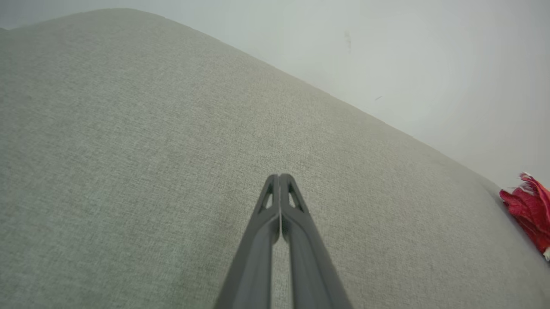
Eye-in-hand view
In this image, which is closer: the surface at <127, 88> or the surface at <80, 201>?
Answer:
surface at <80, 201>
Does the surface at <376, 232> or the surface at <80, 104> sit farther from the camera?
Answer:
surface at <376, 232>
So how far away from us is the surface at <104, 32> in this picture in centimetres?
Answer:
26.2
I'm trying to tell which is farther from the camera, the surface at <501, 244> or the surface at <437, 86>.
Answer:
surface at <437, 86>
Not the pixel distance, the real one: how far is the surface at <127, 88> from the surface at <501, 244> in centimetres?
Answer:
50.3
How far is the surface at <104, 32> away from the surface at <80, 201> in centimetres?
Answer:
24.8
